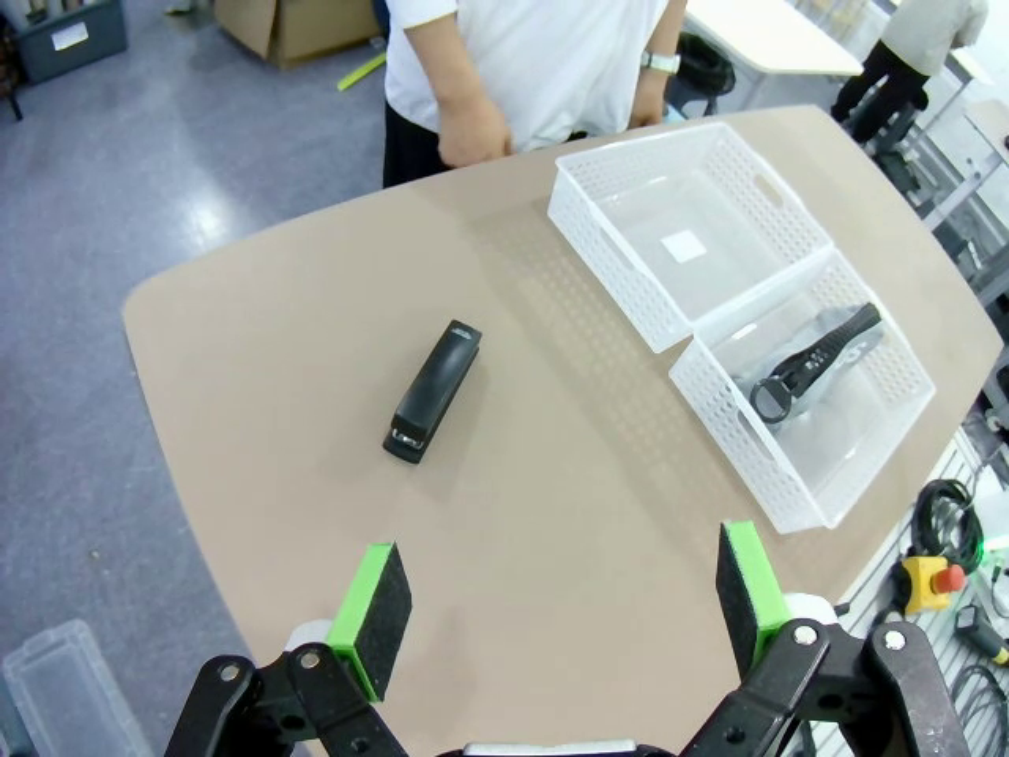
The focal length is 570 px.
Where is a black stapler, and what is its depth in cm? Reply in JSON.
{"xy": [434, 391], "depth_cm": 42.0}
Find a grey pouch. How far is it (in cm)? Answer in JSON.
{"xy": [811, 361], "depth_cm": 48.1}
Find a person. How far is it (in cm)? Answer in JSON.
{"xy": [536, 65], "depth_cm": 64.0}
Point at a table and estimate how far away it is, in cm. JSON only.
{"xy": [521, 521], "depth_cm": 44.6}
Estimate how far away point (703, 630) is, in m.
0.438
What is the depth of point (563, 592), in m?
0.428
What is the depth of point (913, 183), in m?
2.653
